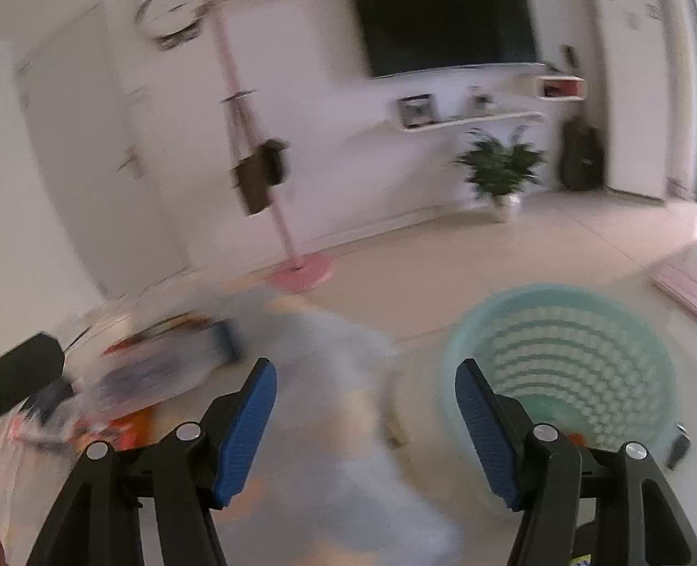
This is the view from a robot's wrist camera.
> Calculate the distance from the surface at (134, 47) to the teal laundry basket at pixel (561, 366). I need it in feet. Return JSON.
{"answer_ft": 7.0}
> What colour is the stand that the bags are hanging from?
Pink
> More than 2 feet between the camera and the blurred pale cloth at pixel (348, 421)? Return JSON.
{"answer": false}
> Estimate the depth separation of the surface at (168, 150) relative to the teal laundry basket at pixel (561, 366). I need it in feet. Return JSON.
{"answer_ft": 3.8}
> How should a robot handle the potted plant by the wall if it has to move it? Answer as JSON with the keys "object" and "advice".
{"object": "potted plant", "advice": "Grip the pot rather than the leaves, keep it upright and move it slowly so the soil doesn't spill."}
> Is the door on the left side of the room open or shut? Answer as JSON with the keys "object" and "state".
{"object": "door", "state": "shut"}
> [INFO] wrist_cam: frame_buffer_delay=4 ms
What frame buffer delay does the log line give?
The log line gives a frame buffer delay of 4 ms.
